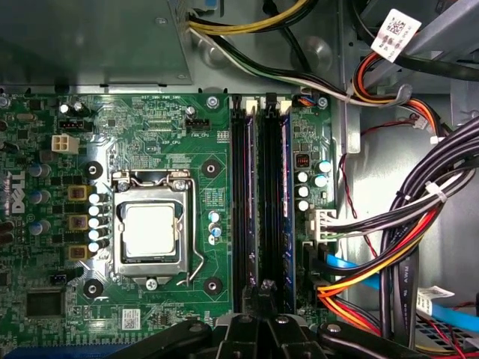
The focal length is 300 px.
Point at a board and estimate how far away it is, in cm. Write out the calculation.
Location: (140, 132)
Endpoints: (114, 95), (116, 342)
Size in the image = sqrt((116 - 114)^2 + (342 - 95)^2) = 247 px
Actual size: about 15.7 cm
Depth = focal length * actual size / size in the image = 300 * 15.7 / 247 = 19.1 cm
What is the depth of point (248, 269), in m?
0.187
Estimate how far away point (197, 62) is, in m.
0.204
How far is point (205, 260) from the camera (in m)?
0.189
